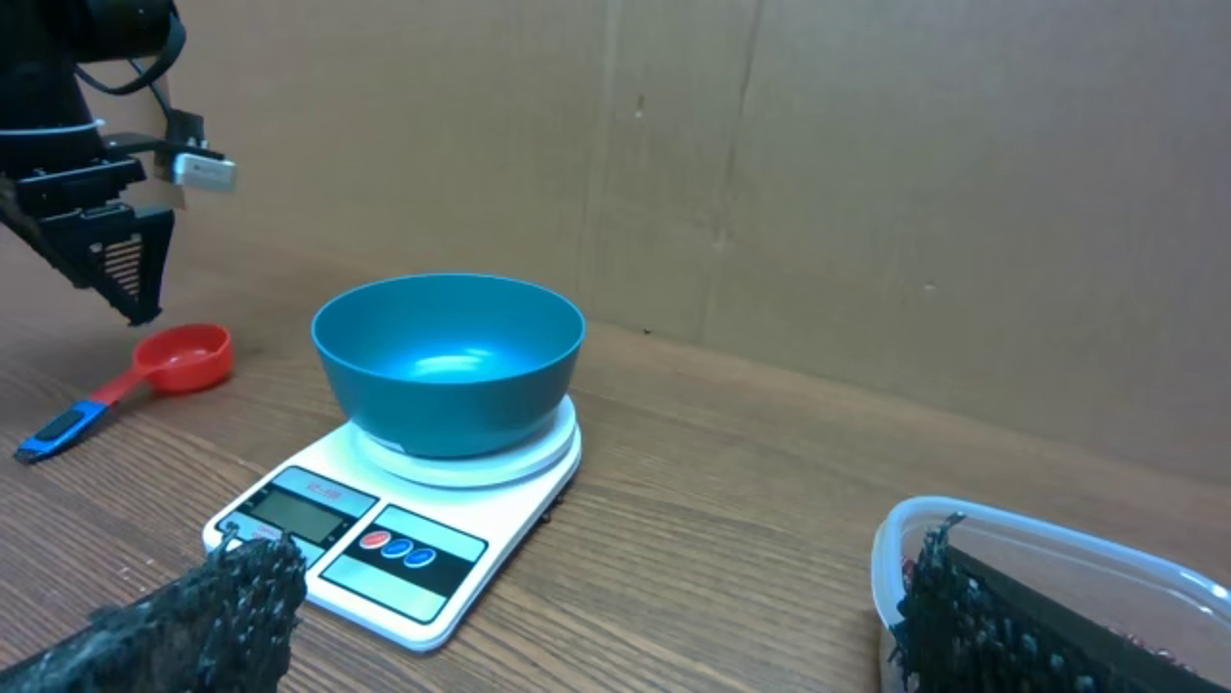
Prompt: For my lab report, what is the width of the blue bowl at (x=447, y=347)?
Response: 138 mm

Prompt: Which is farther away in this picture, the blue bowl at (x=447, y=347) or the white scale at (x=408, y=526)?
Response: the blue bowl

Prompt: Depth to the scoop at (x=185, y=355), please.
Response: 490 mm

Prompt: Estimate the distance that separates the scoop at (x=185, y=355) and the blue bowl at (x=447, y=347).
Response: 218 mm

